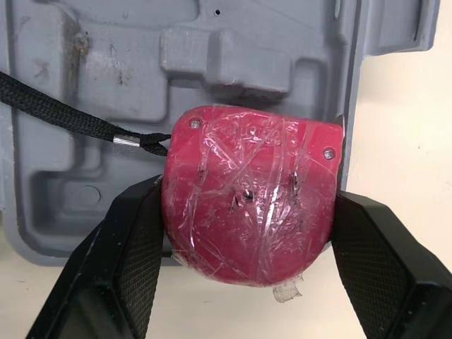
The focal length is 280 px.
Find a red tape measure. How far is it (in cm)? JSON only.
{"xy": [247, 204], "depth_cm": 8.4}
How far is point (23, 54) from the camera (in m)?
0.084
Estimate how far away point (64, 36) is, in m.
0.088
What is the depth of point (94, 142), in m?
0.099
